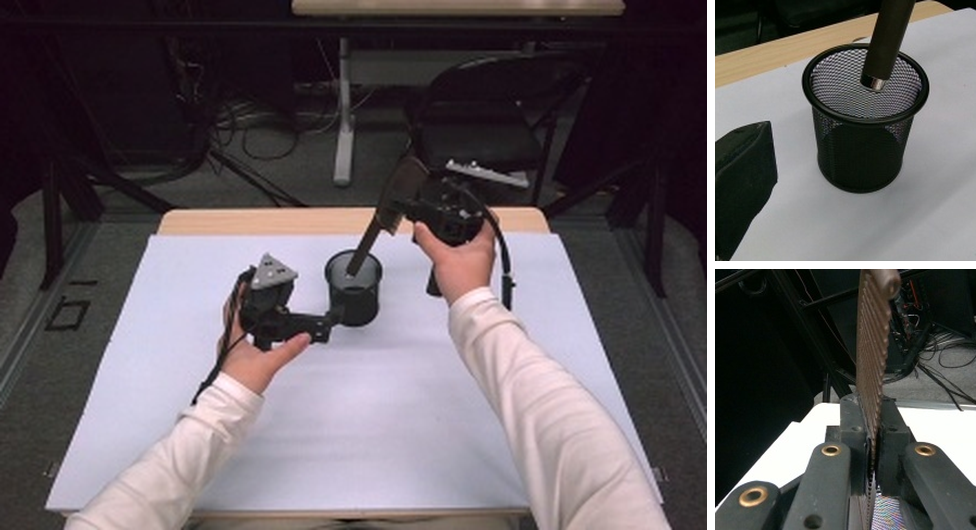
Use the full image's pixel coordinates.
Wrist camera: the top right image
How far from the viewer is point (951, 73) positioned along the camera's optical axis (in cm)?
35.1

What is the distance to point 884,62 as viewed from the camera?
0.153 metres

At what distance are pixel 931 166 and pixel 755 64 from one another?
0.289 metres

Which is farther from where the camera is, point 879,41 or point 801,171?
point 801,171

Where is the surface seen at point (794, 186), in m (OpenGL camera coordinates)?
(-0.045, -0.050, -0.243)

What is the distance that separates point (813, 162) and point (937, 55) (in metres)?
0.251

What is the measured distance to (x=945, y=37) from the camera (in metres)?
0.412

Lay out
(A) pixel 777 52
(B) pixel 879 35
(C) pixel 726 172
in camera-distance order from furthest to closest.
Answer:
(A) pixel 777 52 → (B) pixel 879 35 → (C) pixel 726 172

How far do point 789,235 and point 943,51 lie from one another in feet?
1.093

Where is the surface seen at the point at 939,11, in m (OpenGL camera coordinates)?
(0.193, 0.246, -0.513)

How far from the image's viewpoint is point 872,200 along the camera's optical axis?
0.758ft

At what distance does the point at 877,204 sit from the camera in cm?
22.9

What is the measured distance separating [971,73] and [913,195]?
22.0cm

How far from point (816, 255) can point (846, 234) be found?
1.08 inches

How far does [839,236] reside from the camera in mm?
212

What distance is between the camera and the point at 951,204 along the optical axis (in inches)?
8.91

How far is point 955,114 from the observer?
30.0 cm

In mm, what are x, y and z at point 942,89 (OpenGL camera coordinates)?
(127, 54, -328)

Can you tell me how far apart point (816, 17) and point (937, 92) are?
749mm

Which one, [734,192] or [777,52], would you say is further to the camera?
[777,52]

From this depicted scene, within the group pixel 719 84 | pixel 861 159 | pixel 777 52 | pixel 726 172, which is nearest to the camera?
pixel 726 172

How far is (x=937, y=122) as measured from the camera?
0.956 feet

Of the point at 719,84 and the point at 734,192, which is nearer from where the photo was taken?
the point at 734,192
